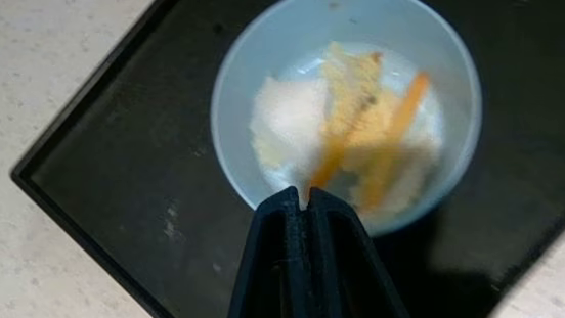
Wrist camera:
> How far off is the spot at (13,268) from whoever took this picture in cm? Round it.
around 38 centimetres
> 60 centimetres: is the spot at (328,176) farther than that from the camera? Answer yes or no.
no
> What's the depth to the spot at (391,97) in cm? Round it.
around 34 centimetres
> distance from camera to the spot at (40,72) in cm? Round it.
around 41 centimetres
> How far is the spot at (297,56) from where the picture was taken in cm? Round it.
around 35 centimetres
